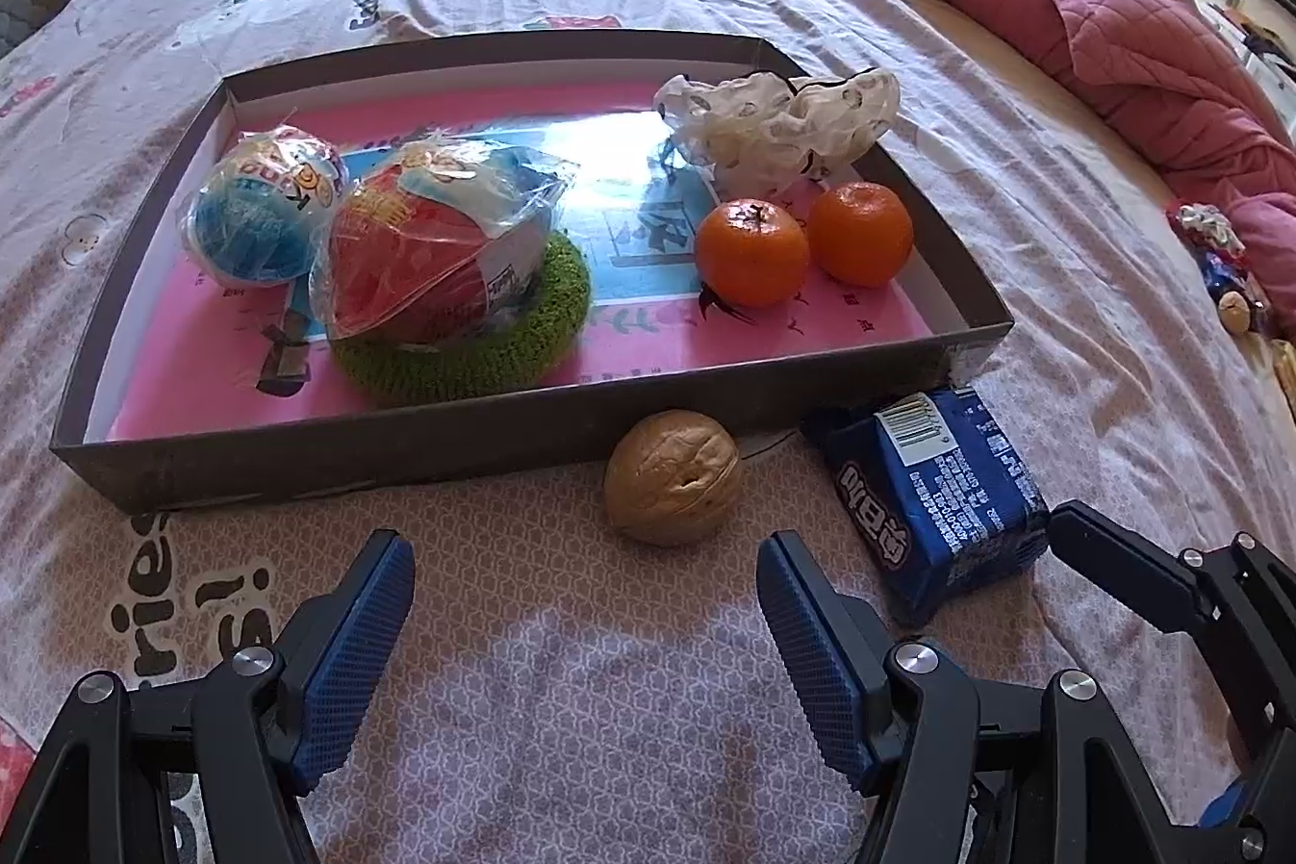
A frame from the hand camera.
From the image, the width of the round tan walnut at (673, 477) is estimated at 3.3 centimetres.
The vector from the round tan walnut at (673, 477) to the shallow grey cardboard tray at (505, 442) has a length of 4.2 centimetres.
